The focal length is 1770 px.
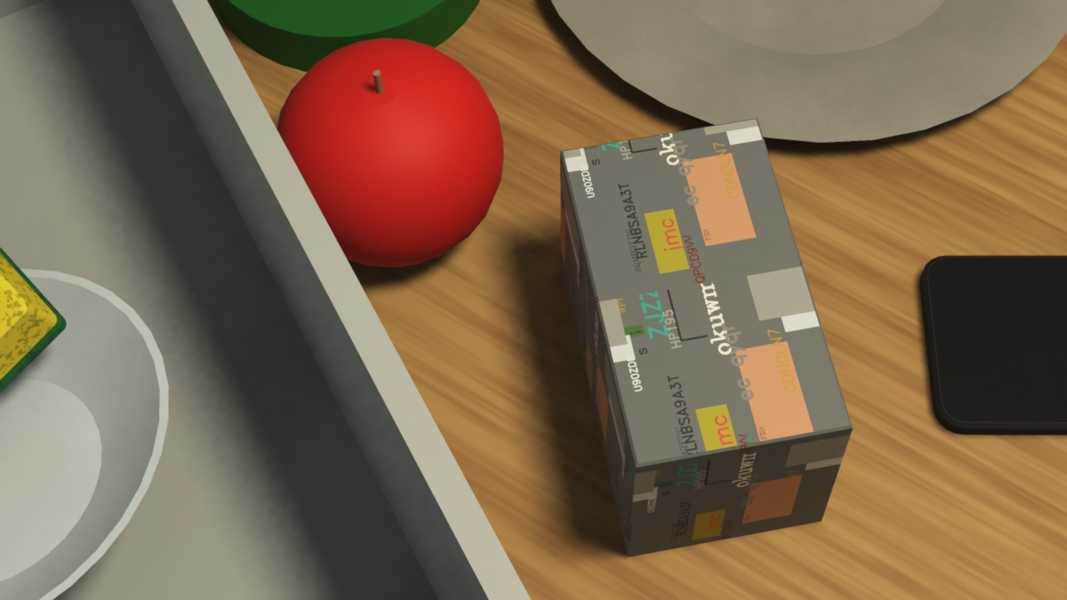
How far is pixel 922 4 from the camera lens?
2.279 feet

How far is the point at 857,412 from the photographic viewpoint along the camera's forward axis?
24.15 inches

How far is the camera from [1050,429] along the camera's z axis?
1.975 feet

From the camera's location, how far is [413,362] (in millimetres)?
626

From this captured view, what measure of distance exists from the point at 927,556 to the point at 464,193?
0.197 meters

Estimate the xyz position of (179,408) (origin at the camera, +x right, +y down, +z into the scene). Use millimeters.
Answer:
(-123, 38, 615)

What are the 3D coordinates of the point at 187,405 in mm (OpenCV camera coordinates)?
(-120, 37, 615)

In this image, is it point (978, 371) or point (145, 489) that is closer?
point (145, 489)

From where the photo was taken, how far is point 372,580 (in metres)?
0.583

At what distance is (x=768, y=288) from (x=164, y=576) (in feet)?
0.723

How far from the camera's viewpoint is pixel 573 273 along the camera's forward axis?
0.604 metres

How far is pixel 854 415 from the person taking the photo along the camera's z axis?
2.011 ft

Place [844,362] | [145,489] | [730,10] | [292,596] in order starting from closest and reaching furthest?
[145,489] → [292,596] → [844,362] → [730,10]

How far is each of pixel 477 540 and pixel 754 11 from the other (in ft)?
1.009

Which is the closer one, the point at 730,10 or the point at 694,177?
the point at 694,177

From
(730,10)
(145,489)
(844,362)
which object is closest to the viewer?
(145,489)

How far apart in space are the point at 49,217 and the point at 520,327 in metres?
0.181

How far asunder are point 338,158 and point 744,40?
0.611 ft

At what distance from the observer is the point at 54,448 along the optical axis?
58.3cm

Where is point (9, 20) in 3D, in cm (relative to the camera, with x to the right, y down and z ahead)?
(-20.8, -11.1, 69.9)

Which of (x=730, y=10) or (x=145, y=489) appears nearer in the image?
(x=145, y=489)

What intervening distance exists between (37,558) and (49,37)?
23.2 cm

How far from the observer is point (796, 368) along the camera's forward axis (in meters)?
0.538
